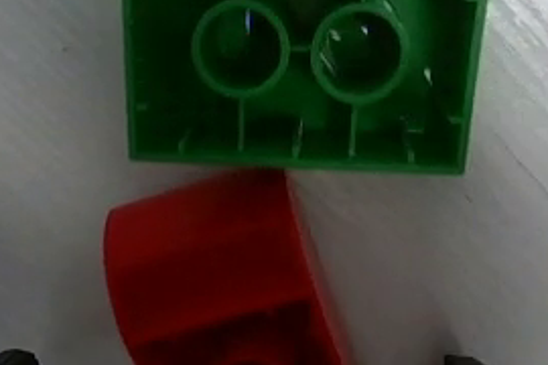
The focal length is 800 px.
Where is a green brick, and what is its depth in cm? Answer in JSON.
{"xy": [289, 47], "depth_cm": 11.0}
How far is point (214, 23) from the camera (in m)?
0.11
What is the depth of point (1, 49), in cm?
13.3
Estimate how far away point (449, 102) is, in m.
0.11
